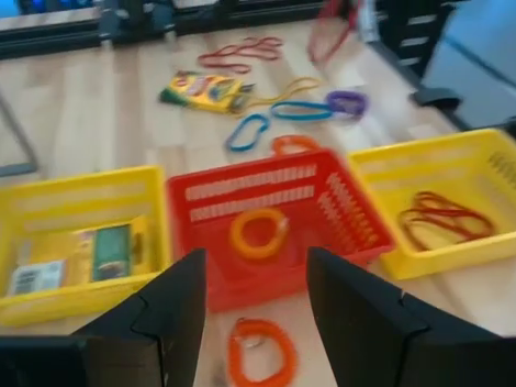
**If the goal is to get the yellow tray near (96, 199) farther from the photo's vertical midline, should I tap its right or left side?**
right

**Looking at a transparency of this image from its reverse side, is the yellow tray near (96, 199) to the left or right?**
right

